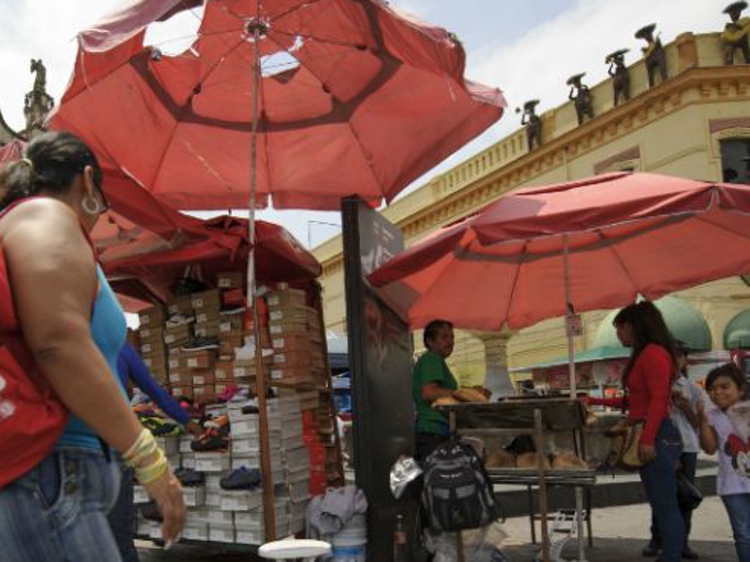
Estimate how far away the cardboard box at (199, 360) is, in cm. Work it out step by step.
Edges: (182, 356), (216, 356)
Actual size ≈ 30.3 cm
Apparent size = 216 - 182 = 34 px
Focal length ≈ 660 px
Depth = focal length · actual size / apparent size = 660 · 30.3 / 34 = 588.2 cm
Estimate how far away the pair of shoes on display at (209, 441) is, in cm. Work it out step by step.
Edges: (191, 443), (228, 441)
Actual size ≈ 29.4 cm
Apparent size = √((228 - 191)² + (443 - 441)²) = 37 px
Depth = focal length · actual size / apparent size = 660 · 29.4 / 37 = 524.4 cm
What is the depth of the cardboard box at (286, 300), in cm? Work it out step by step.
Edges: (266, 300), (306, 297)
Actual size ≈ 34.5 cm
Apparent size = √((306 - 266)² + (300 - 297)²) = 40 px
Depth = focal length · actual size / apparent size = 660 · 34.5 / 40 = 569.2 cm
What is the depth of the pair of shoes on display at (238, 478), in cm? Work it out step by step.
Edges: (220, 479), (262, 479)
Actual size ≈ 30.8 cm
Apparent size = 262 - 220 = 42 px
Depth = focal length · actual size / apparent size = 660 · 30.8 / 42 = 484.0 cm
